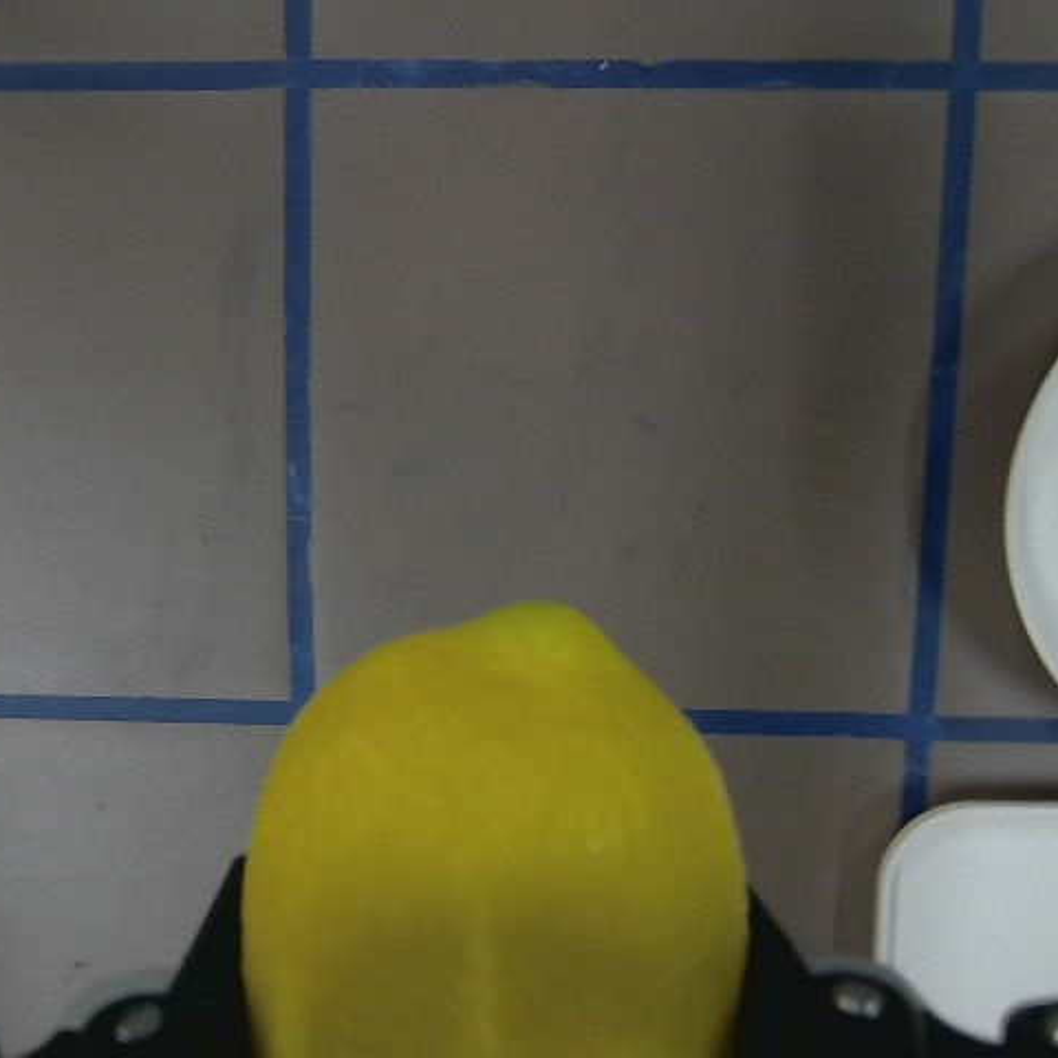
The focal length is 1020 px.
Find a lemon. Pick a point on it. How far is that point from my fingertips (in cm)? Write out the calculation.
Where the fingertips would meet: pixel (473, 900), depth ~ 16.0 cm
Lemon: pixel (497, 871), depth ~ 13.3 cm
Forward = object depth - fingertip depth = 13.3 - 16.0 = -2.7 cm
Right of the fingertips ~ 0.1 cm
Down from the fingertips ~ -1.4 cm
Straight-line distance = sqrt(forward**2 + right**2 + down**2) = sqrt((-2.7)**2 + 0.1**2 + (-1.4)**2) = 3.0 cm
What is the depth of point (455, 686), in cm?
14.7
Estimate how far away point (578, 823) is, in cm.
13.4
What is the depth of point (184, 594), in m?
0.399
